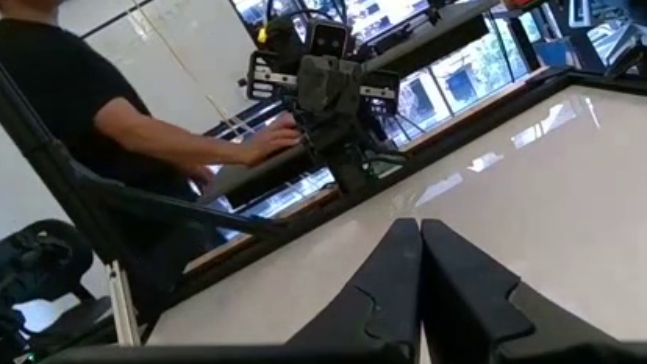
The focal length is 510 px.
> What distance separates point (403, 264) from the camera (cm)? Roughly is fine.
8 cm
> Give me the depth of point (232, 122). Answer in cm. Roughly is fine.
362 cm
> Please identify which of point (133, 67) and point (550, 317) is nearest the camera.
Point (550, 317)
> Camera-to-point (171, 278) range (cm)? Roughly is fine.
85 cm
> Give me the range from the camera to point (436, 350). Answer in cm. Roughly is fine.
9 cm
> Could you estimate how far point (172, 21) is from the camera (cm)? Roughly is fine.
345 cm
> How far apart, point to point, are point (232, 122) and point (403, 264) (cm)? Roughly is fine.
362 cm
